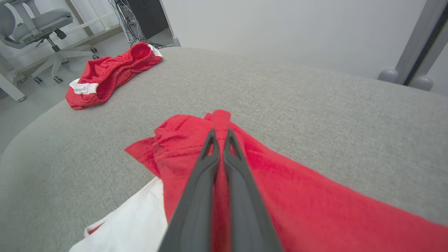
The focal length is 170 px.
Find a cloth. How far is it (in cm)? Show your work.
Location: (109, 71)
Edge pixels: (68, 102), (147, 44)
Size in the image = √((147 − 68)² + (102 − 44)²) = 98 px
True size ≈ 20.5 cm
Distance = focal length × true size / size in the image = 170 × 20.5 / 98 = 35.6 cm
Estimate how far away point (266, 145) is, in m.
0.172
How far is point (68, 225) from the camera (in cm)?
16.1
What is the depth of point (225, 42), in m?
0.740
